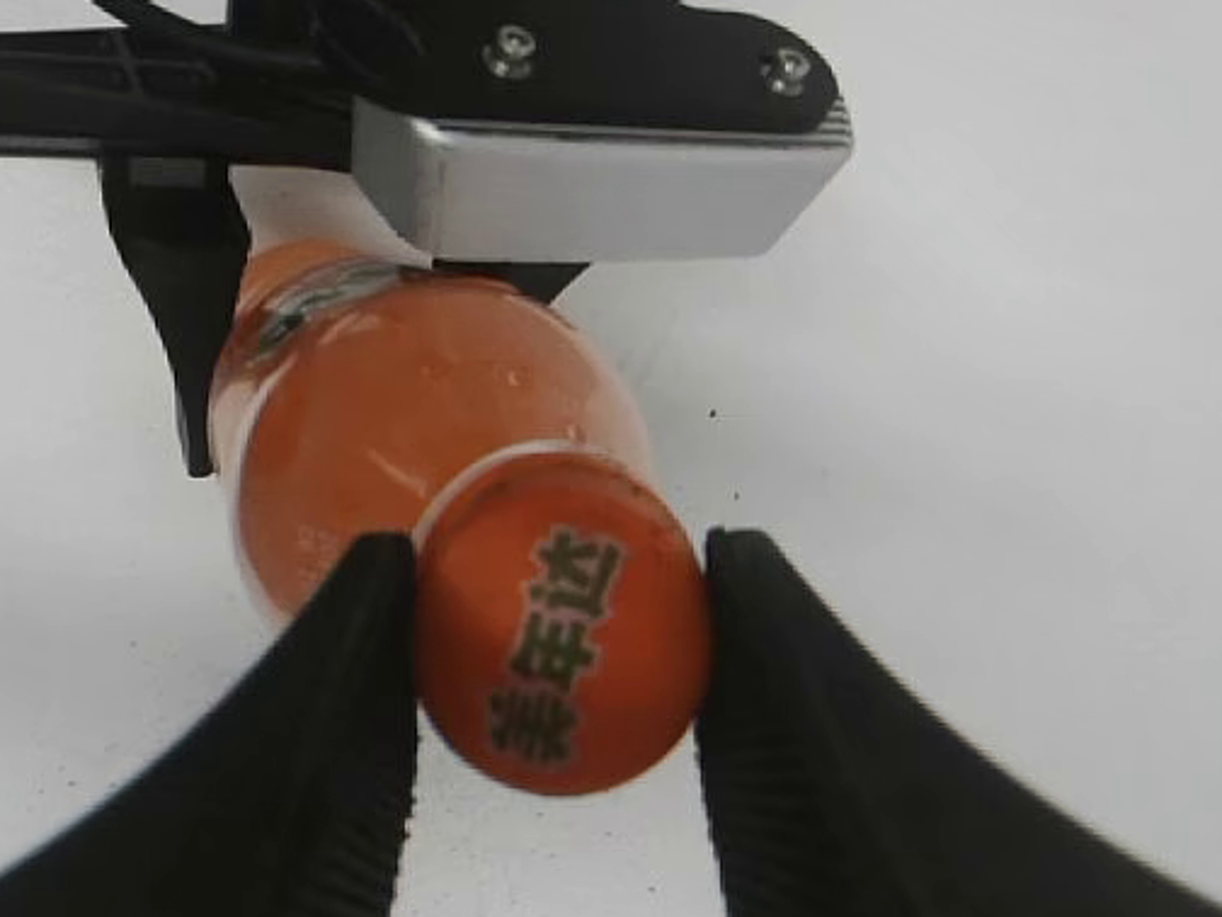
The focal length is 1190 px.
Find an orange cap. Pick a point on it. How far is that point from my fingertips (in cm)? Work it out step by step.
Where the fingertips would meet: pixel (564, 629), depth ≈ 12.1 cm
Orange cap: pixel (561, 653), depth ≈ 11.0 cm
Forward = object depth - fingertip depth = 11.0 - 12.1 = -1.1 cm
Right of the fingertips ≈ 0.0 cm
Down from the fingertips ≈ 0.0 cm
Straight-line distance = √(forward² + right² + down²) = √((-1.1)² + 0.0² + 0.0²) = 1.1 cm
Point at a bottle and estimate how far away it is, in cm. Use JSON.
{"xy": [389, 399], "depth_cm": 14.8}
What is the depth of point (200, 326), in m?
0.226
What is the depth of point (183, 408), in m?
0.237
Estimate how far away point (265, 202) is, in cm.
28.8
